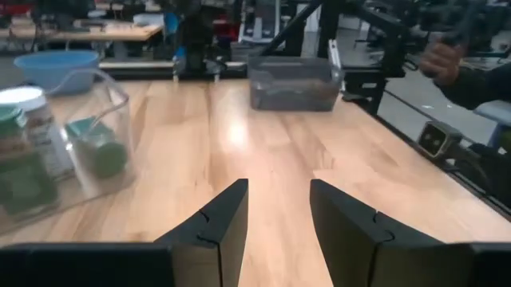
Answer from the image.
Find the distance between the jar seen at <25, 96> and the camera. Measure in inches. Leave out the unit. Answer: 10.4
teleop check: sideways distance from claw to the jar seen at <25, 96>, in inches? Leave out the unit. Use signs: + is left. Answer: 9.9
